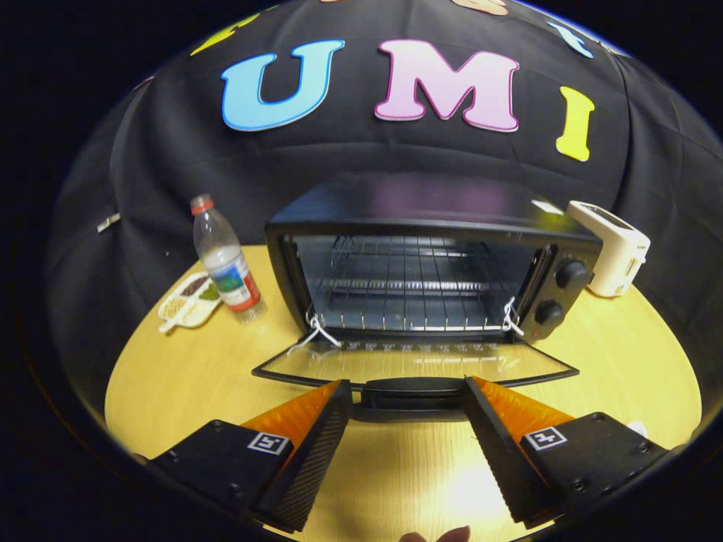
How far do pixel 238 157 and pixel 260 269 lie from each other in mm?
374

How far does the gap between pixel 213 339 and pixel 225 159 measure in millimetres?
552

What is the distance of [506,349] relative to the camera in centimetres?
26.4

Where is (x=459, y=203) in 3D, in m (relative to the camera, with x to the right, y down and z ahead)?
(0.095, -0.079, 0.220)

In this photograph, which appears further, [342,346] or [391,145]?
[391,145]

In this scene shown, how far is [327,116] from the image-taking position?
1.550 ft

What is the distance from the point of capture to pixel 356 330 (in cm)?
28.5

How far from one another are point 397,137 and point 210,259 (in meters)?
0.502

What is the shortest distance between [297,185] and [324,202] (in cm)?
42.2

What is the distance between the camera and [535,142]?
44.4cm

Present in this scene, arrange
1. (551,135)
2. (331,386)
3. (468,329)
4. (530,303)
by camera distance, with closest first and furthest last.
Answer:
(331,386) < (530,303) < (468,329) < (551,135)

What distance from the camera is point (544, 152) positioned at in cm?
45.6

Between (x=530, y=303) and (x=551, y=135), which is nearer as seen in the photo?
(x=530, y=303)

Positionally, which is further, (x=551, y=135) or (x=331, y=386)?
(x=551, y=135)

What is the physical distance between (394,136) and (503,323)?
52.5 centimetres

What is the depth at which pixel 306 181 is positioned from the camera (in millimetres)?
588

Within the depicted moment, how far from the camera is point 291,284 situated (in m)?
0.238

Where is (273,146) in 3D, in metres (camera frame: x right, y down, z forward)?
(-0.251, -0.367, 0.524)

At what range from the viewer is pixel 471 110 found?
1.391 feet

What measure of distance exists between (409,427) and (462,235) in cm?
21.9

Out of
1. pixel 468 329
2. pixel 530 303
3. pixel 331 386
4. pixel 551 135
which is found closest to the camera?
pixel 331 386

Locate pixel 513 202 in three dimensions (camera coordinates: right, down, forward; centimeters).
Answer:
(17.6, -9.7, 23.7)

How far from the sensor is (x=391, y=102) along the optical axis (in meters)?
0.441
